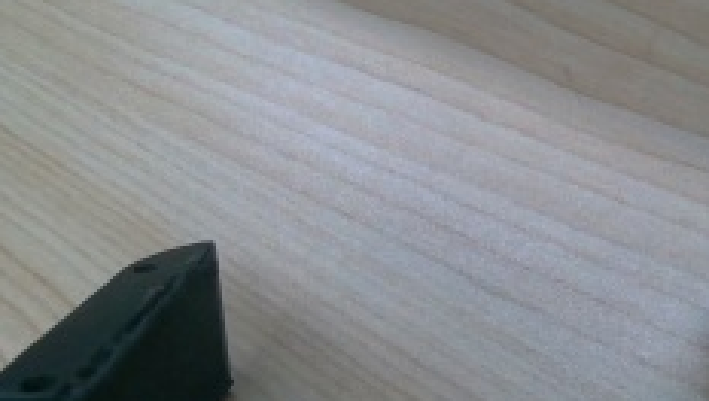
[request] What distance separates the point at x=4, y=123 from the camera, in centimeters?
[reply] About 13.6 cm.
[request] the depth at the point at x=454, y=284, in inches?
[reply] About 4.3 in.
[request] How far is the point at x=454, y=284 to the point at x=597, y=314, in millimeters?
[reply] About 24 mm.
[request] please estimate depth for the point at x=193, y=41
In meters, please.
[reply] About 0.141 m.
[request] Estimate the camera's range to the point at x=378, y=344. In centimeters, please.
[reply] About 10.4 cm.
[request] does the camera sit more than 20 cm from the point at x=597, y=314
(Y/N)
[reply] N.
